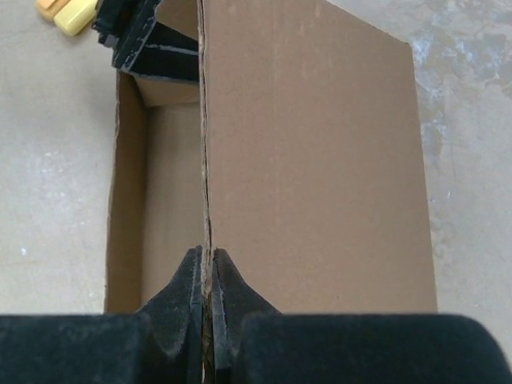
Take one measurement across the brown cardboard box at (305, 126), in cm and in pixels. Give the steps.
Real size: about 22.0 cm
Endpoints: (117, 126), (418, 126)
Size in the image = 418 - 117 = 301 px
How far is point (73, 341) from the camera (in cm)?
3.4
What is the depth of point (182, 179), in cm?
36.3
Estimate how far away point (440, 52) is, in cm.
36.3
